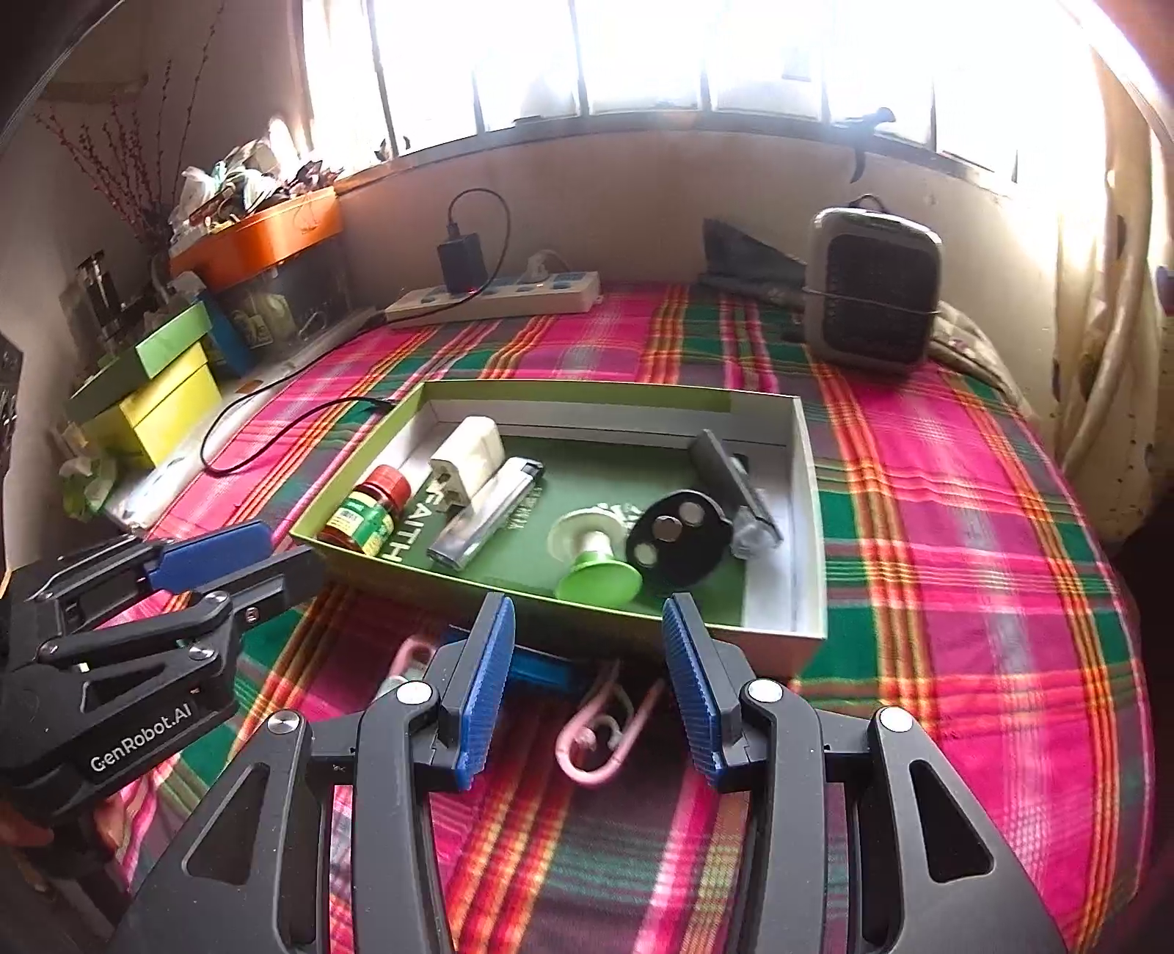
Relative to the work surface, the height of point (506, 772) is 0.0 cm.
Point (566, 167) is 15.2 cm above the work surface.
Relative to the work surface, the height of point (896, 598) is 0.0 cm.
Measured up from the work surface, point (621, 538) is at 1.9 cm.
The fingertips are 5.2 cm off the work surface.
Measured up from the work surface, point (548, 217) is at 8.8 cm.
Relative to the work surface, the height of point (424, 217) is 11.6 cm.
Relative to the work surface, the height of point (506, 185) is 13.8 cm.
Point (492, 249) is 5.3 cm above the work surface.
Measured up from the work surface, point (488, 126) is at 22.7 cm.
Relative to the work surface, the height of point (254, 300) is 9.5 cm.
